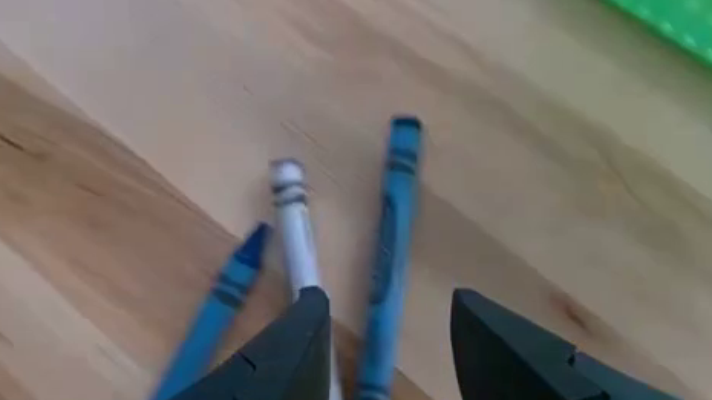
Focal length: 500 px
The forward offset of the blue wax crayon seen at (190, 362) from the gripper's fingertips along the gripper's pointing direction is 0.016 m.
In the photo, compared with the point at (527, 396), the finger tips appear higher.
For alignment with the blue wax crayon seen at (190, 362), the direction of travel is left.
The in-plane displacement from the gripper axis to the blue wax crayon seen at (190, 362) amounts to 0.054 m to the left and 0.026 m down.
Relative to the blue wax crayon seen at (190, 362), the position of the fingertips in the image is higher.
